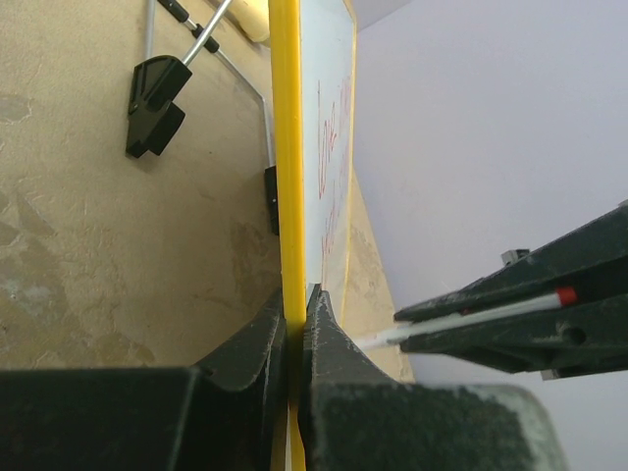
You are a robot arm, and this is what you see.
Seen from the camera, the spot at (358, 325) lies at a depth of 47.3 cm.
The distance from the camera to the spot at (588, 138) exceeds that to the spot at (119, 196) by 35.2 cm.
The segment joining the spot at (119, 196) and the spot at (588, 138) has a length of 63.5 cm.
